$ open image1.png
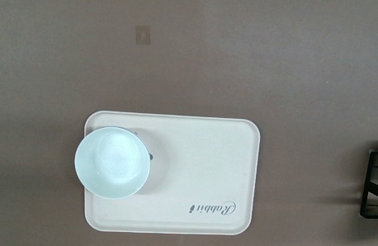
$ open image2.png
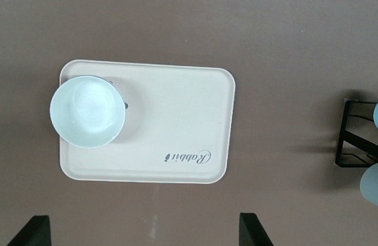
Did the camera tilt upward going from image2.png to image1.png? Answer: yes
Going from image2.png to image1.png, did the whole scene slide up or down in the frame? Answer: down
